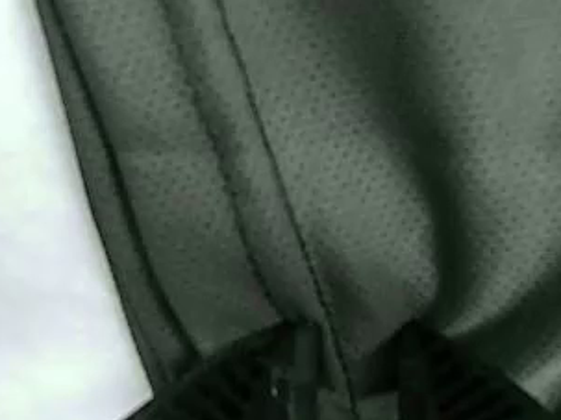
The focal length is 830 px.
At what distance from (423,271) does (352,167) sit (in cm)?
1.9

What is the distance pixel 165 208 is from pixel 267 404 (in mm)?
31

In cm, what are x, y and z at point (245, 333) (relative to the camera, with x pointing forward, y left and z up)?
(12.8, 0.5, -1.9)

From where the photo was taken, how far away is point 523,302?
0.122m

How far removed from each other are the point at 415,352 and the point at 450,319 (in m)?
0.010

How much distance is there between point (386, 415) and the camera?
0.128 metres

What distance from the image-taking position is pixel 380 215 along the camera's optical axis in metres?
0.119

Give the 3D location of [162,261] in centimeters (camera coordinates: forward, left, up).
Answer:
(12.4, 1.7, -0.8)

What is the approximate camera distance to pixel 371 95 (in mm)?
115

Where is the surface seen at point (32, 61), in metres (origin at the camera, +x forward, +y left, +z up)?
(0.115, 0.033, 0.020)

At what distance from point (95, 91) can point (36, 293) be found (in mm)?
32

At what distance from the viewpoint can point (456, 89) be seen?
4.37 inches

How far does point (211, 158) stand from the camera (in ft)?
0.387

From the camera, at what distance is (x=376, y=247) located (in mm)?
120

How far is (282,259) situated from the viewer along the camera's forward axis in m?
0.120

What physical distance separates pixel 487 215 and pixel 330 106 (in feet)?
0.088

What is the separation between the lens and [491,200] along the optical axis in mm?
115
